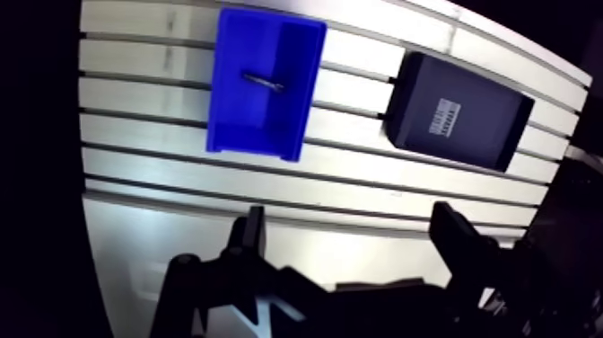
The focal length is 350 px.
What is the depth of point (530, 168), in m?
0.496
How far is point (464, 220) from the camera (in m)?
0.141
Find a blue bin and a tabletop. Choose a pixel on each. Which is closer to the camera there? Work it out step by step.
Blue bin: at (254, 144), depth: about 40.7 cm
Tabletop: at (359, 175), depth: about 47.4 cm
Comparison: 40.7 < 47.4
Answer: blue bin
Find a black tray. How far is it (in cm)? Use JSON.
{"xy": [489, 135], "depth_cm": 45.1}
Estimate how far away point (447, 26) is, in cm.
37.9
